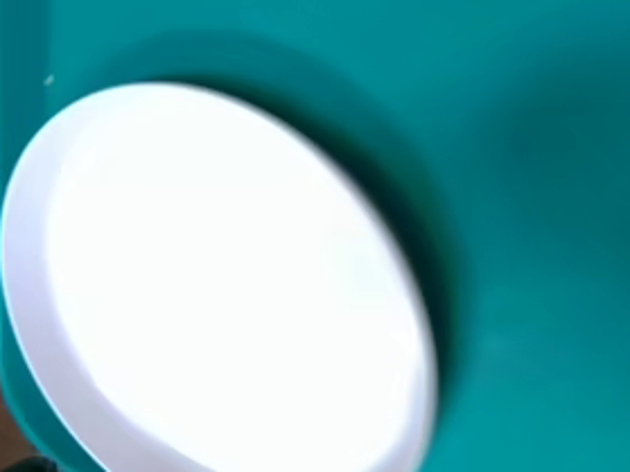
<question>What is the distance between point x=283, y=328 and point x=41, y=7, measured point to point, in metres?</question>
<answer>I'd say 0.153 metres.</answer>
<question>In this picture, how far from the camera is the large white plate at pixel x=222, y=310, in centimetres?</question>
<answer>30.4 centimetres, roughly.</answer>
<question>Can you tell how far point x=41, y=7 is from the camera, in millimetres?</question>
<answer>293 millimetres or so.</answer>
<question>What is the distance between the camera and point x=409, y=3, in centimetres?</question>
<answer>22.4 centimetres or so.</answer>
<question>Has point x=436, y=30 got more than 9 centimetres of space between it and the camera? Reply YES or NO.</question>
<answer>YES.</answer>
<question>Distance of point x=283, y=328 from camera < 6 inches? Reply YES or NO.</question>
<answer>NO.</answer>
